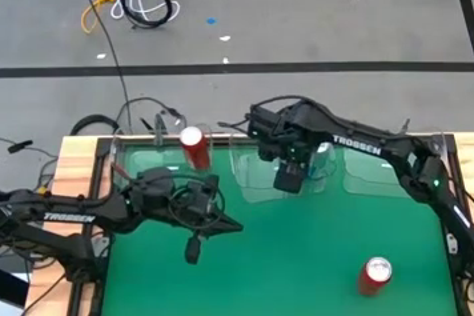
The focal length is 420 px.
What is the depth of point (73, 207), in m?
0.76
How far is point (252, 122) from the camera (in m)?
0.86
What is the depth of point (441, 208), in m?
0.83
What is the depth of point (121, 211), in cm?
82.4
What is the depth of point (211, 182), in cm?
89.0
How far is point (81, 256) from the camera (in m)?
0.89
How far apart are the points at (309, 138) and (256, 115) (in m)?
0.12
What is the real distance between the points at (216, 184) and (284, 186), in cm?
15.5
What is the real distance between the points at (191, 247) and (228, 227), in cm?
9.3
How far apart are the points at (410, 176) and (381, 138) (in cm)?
8.6
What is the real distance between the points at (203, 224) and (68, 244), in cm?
28.9
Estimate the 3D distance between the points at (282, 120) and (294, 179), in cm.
16.1
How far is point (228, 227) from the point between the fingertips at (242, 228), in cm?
3.3
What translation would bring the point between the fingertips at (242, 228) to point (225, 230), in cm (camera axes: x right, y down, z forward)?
-3.5, 0.2, -1.2
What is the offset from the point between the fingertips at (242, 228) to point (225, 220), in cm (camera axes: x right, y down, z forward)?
-3.6, -1.7, -0.7
